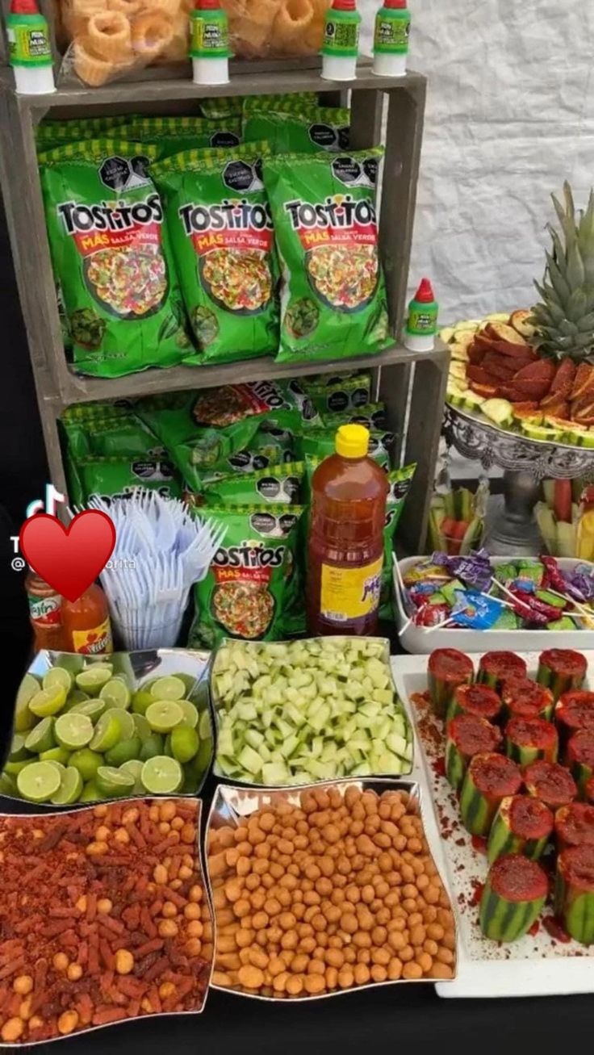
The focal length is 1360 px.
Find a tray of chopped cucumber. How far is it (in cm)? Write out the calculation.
Pixel: (308, 711)
Opposite edges: (215, 707), (407, 720)
Apparent span = √((407 − 215)² + (720 − 707)²) = 192 px
True span ≈ 22.4 cm
Depth = focal length × true span / apparent span = 1360 × 22.4 / 192 = 158.7 cm
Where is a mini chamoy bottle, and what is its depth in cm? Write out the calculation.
Pixel: (345, 537)
Opposite edges: (340, 632), (353, 425)
Apparent span = √((353 − 340)² + (632 − 425)²) = 207 px
True span ≈ 25.4 cm
Depth = focal length × true span / apparent span = 1360 × 25.4 / 207 = 166.9 cm
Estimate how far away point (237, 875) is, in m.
1.448
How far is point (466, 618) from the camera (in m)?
1.753
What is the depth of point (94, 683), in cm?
160.4
